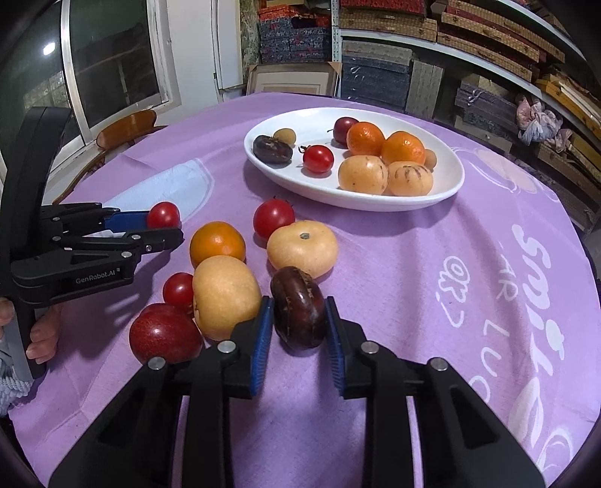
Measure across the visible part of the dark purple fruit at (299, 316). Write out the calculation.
Real size: about 4.2 cm
Edges: (294, 266), (303, 349)
Apparent size = sqrt((303 - 294)^2 + (349 - 266)^2) = 83 px
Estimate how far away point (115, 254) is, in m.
0.10
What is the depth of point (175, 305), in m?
0.12
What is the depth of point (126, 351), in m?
0.12
